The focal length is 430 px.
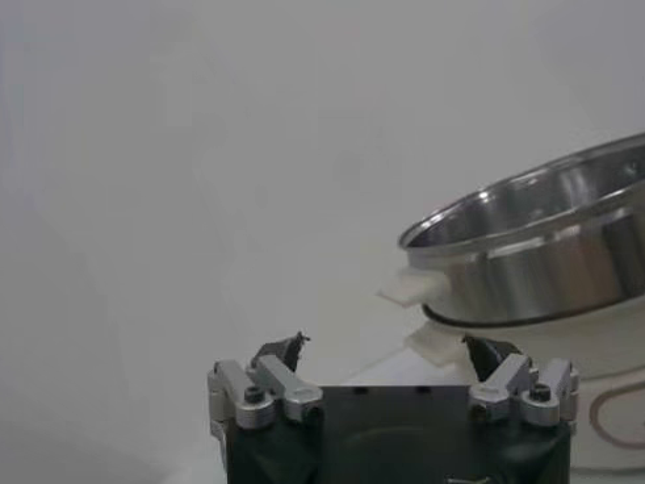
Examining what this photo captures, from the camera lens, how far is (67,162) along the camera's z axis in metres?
0.63

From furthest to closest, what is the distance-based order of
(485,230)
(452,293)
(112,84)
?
(112,84) > (485,230) > (452,293)

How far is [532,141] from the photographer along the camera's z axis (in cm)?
72.8

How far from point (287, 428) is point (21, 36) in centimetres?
69.2

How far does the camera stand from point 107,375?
66.4 cm

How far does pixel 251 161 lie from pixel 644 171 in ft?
1.69

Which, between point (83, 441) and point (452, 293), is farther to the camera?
point (83, 441)

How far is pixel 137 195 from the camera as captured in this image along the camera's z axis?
0.65m

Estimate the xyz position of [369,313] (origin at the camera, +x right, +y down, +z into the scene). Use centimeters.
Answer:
(8.0, 11.8, 71.2)

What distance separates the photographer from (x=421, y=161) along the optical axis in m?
0.70

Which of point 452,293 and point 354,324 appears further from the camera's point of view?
point 354,324

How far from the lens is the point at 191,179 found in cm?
65.9

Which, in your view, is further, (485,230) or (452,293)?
(485,230)

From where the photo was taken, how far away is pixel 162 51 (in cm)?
64.0

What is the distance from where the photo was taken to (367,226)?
0.70m

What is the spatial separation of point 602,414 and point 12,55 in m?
0.79

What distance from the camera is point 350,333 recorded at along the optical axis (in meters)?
0.71

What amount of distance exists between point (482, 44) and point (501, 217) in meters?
0.36

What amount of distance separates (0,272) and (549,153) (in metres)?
0.88

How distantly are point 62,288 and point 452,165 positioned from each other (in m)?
0.62

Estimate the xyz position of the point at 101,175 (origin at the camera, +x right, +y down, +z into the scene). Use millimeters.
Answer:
(-311, -94, 641)

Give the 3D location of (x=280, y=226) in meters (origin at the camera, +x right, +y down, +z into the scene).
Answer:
(-0.063, -0.023, 0.682)

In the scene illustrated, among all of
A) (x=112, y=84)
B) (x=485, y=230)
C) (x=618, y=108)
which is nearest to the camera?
(x=485, y=230)
